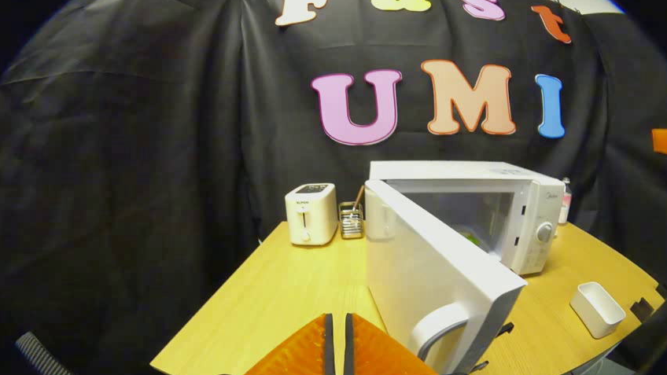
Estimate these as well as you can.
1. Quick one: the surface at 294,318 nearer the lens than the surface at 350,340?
no
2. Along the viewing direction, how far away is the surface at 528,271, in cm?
39.7 centimeters
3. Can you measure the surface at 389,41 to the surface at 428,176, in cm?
63.9 centimeters
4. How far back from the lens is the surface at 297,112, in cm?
82.8 centimeters
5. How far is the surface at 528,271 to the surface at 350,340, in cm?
52.7 centimeters
